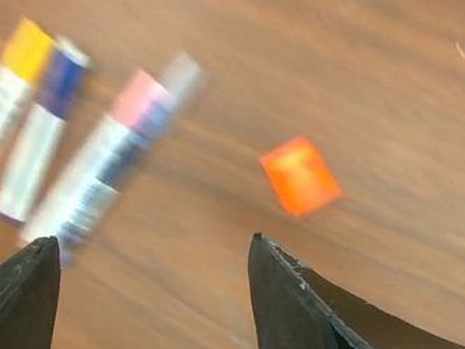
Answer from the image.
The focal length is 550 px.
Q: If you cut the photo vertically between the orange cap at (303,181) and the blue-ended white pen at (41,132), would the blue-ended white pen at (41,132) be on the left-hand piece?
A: Yes
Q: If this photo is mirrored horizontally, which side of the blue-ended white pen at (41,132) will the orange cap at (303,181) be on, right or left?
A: Left
